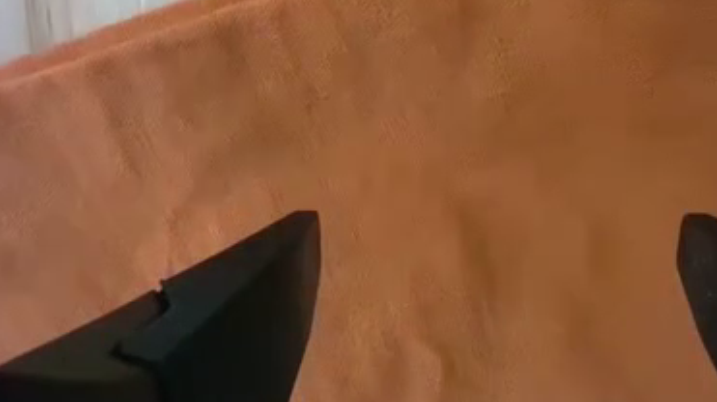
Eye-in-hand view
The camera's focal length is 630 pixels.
Q: how far forward along the gripper's pointing direction is the flat brown-orange cloth near (460, 163) relative to the finger tips
A: 0.021 m
Q: Where do I need to move, side to side and up and down, to be pointing at the flat brown-orange cloth near (460, 163)?
A: left by 0.007 m / up by 0.005 m
